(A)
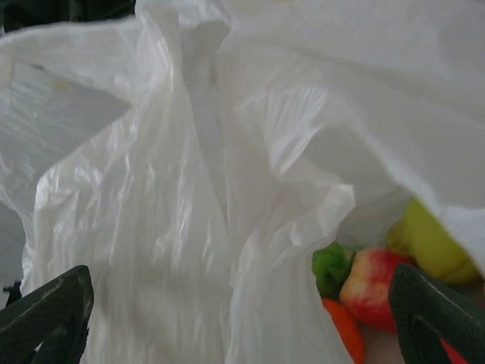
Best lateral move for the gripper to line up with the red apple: right.
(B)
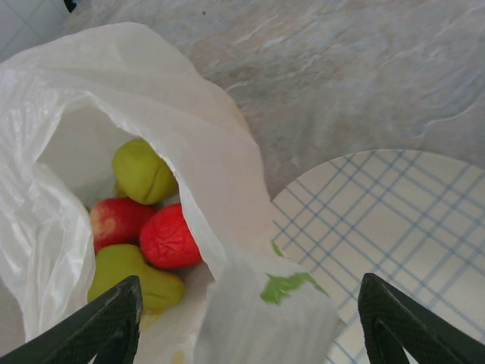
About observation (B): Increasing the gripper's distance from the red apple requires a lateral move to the right.
